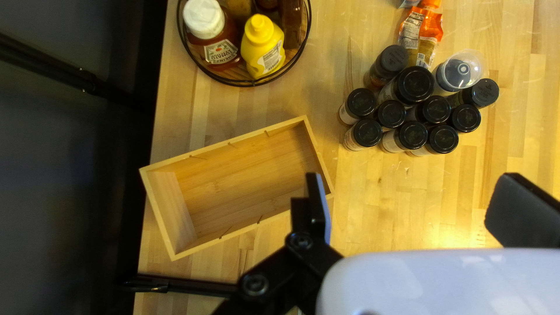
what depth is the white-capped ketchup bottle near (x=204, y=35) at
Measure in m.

0.42 m

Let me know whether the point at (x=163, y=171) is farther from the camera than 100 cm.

no

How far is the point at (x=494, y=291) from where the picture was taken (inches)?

3 in

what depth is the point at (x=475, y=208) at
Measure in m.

0.56 m

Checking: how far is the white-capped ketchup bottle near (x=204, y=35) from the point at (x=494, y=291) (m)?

0.44 m

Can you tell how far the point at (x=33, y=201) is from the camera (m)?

0.51 m

